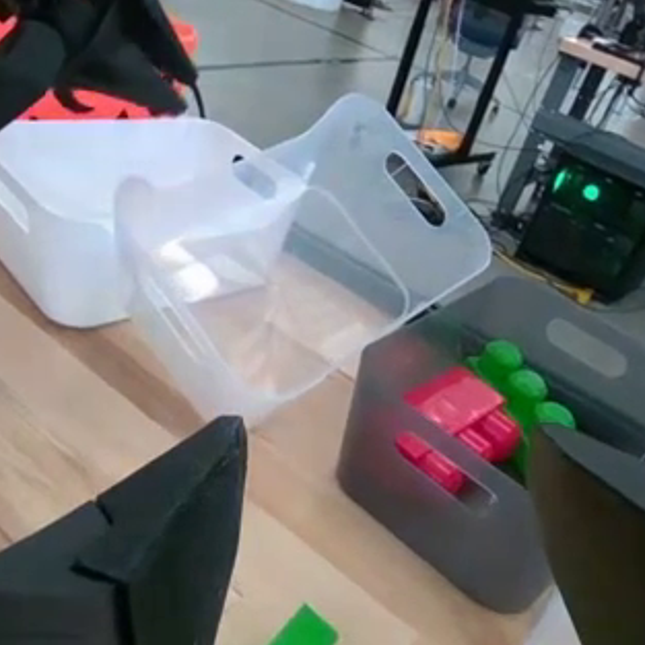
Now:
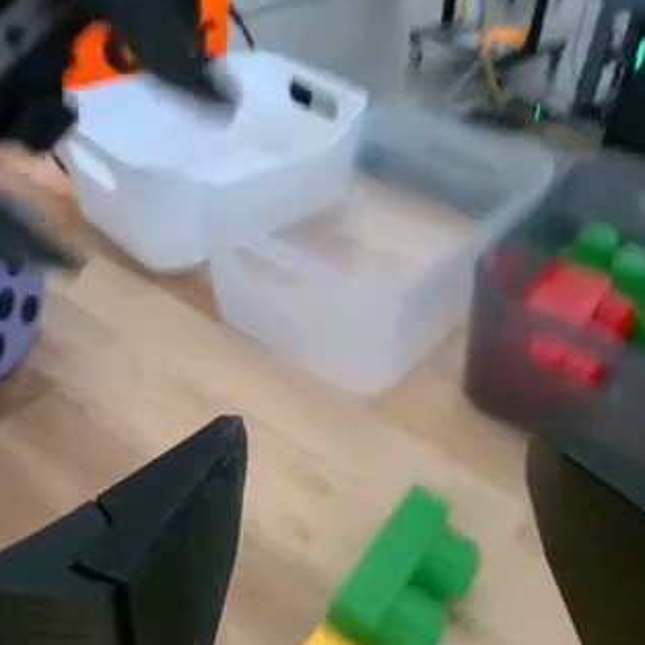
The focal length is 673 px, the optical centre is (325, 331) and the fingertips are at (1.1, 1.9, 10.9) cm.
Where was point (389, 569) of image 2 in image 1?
out of view
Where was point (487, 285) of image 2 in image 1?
[377, 376]
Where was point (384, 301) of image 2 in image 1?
[285, 391]
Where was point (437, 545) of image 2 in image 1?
out of view
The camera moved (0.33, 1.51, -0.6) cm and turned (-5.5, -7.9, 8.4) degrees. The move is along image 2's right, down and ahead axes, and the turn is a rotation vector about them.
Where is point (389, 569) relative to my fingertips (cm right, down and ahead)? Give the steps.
Same point in image 1: out of view, so can't triangulate
Depth ≈ 25.1 cm
Right of the camera = (x − centre x) × depth ÷ focal length = (389 − 325) × 25.1 ÷ 673 = 2.4 cm
Down from the camera = (y − centre y) × depth ÷ focal length = (569 − 331) × 25.1 ÷ 673 = 8.9 cm
Offset = (right, down, depth) − fingertips = (2.4, 8.9, 25.1) − (1.1, 1.9, 10.9) = (1.3, 7.0, 14.2) cm
If I closed now, would that point be between the fingertips? no
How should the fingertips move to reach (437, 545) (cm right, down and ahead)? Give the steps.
Same point in image 1: out of view, so can't triangulate
Depth ≈ 26.6 cm
Right of the camera = (x − centre x) × depth ÷ focal length = (437 − 325) × 26.6 ÷ 673 = 4.4 cm
Down from the camera = (y − centre y) × depth ÷ focal length = (545 − 331) × 26.6 ÷ 673 = 8.5 cm
Offset = (right, down, depth) − fingertips = (4.4, 8.5, 26.6) − (1.1, 1.9, 10.9) = (3.3, 6.6, 15.7) cm
If I closed now, would that point be between the fingertips? no
